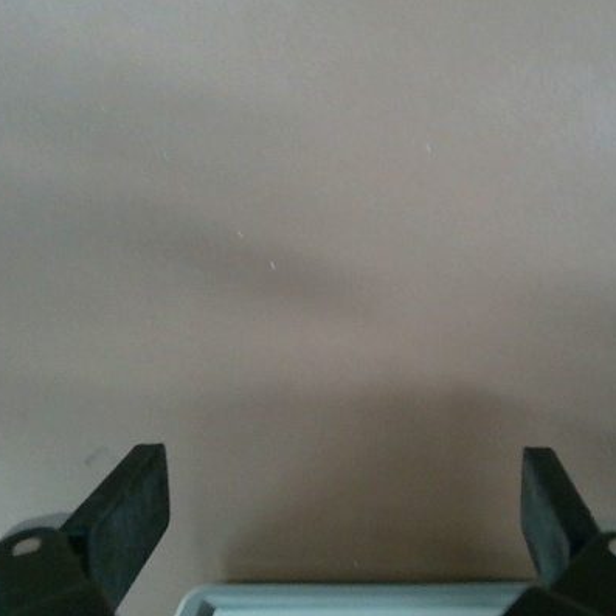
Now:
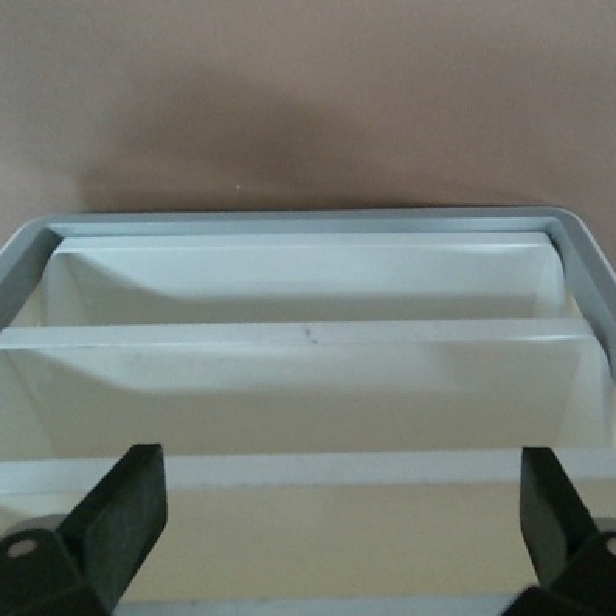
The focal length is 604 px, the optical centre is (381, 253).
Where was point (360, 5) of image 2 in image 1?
[453, 433]
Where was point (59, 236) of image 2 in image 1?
[212, 607]
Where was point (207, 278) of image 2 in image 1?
out of view
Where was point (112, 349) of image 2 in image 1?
out of view
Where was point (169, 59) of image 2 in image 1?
[311, 469]
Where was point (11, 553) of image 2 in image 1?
on the gripper
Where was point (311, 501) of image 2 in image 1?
out of view
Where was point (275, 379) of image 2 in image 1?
out of view
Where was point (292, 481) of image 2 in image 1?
out of view
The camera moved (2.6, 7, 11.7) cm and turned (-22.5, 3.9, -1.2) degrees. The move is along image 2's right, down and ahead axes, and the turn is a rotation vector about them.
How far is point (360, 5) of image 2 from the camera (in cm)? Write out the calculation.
Match in image 1: (453, 433)
Lens distortion: small
Corrected for the turn = (453, 433) rotated by (22.5, -3.9, 1.2) degrees = (408, 191)
Disparity in y = 191 - 5 = 186 px
Pixels from centre = 191 - 253 = -62 px
Depth = (focal length · move down - pixels from centre · move ahead) / disparity = (604 · 7 - (-62) · 11.7) / 186 = (4228 - (-725.4)) / 186 = 4953.4 / 186 = 26.6 cm
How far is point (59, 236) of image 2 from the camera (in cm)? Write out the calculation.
Match in image 1: (212, 607)
Lens distortion: small
Corrected for the turn = (212, 607) rotated by (22.5, -3.9, 1.2) degrees = (187, 337)
Disparity in x = 187 - 59 = 128 px
Pixels from centre = 187 - 381 = -194 px
Depth = (focal length · move right - pixels from centre · move ahead) / disparity = (604 · 2.6 - (-194) · 11.7) / 128 = (1570.4 - (-2269.8)) / 128 = 3840.2 / 128 = 30.0 cm
